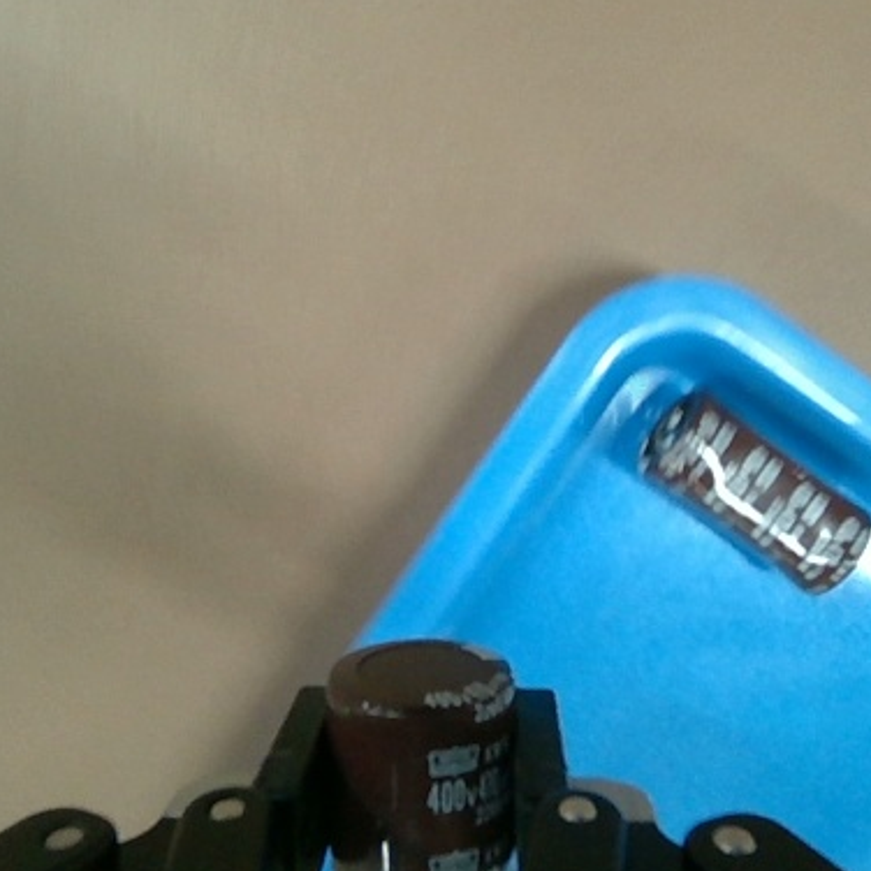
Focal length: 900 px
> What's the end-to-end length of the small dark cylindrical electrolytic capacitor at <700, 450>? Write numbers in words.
six centimetres
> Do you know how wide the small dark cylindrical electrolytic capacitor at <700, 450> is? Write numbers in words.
two centimetres
